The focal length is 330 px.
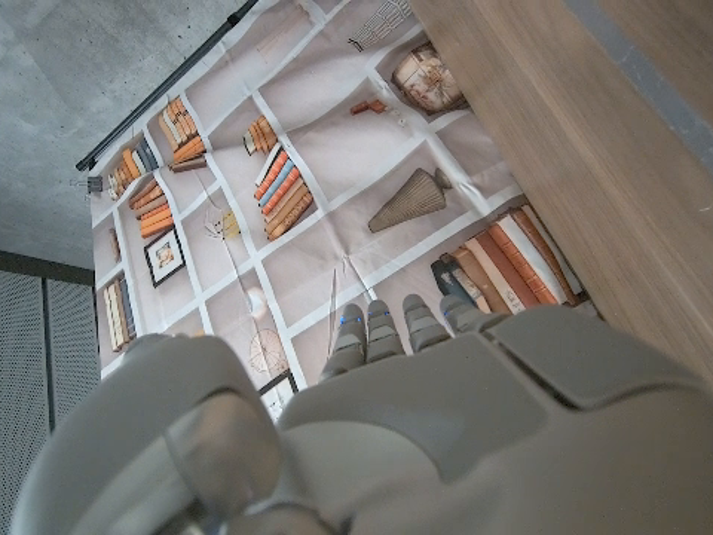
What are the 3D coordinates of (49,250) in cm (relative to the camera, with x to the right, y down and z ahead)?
(-126.4, -6.5, 129.2)

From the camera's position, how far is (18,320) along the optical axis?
113.7 centimetres

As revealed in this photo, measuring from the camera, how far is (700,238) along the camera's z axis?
228mm

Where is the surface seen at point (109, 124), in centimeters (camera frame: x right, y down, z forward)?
(-74.3, -39.4, 96.0)

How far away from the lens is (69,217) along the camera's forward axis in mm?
1189

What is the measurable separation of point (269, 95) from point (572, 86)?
59.3 centimetres

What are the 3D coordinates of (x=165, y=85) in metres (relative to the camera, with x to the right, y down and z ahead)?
(-0.515, -0.449, 0.872)

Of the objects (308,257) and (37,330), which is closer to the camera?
(308,257)

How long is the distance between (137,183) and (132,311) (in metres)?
0.306

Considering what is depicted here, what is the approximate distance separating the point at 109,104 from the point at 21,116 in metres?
0.226

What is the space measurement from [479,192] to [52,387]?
150.0 cm

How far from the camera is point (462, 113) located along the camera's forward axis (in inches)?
21.06

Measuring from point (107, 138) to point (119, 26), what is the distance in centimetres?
26.9

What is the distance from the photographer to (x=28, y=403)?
41.02 inches

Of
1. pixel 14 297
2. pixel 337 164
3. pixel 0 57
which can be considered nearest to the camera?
pixel 337 164

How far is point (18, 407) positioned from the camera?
101.7cm

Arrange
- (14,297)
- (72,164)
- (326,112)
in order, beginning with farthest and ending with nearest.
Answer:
1. (14,297)
2. (72,164)
3. (326,112)

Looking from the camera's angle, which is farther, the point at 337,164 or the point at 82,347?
the point at 82,347

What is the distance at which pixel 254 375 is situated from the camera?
0.534 m

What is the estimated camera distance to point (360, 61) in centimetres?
63.1

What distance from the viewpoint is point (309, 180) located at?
601mm

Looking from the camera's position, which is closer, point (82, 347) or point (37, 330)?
point (37, 330)

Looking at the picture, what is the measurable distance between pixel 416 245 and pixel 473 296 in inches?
4.12
